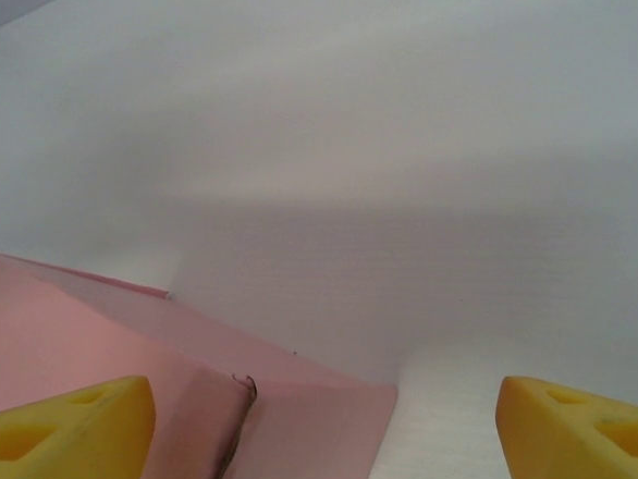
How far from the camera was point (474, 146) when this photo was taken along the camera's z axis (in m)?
0.20

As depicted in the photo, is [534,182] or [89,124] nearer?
[534,182]

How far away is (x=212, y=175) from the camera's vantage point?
277mm

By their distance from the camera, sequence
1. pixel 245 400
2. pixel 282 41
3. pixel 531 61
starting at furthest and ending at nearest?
pixel 282 41
pixel 531 61
pixel 245 400

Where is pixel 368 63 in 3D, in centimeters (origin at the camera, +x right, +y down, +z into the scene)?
(2.9, -10.3, 24.7)

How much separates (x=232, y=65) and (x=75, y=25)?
0.29 m

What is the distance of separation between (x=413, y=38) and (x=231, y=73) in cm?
13.5

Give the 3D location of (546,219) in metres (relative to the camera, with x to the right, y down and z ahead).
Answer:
(0.093, -0.008, 0.172)

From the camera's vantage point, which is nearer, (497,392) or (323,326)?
(497,392)

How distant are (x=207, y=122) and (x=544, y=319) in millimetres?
243

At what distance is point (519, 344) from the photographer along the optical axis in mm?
162

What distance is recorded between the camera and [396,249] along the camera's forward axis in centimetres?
19.9

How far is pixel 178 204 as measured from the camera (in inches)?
11.17

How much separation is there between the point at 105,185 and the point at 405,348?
0.884ft

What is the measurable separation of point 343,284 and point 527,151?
103mm

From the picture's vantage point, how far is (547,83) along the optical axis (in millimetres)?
192

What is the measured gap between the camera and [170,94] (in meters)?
0.33

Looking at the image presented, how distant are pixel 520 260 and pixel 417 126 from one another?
0.283ft

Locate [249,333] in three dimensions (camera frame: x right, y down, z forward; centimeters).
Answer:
(-3.6, 4.9, 22.2)

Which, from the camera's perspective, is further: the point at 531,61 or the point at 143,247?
the point at 143,247

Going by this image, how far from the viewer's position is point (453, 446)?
161 millimetres

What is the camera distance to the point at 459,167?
0.20m

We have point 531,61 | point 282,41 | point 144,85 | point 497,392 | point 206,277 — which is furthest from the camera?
point 144,85
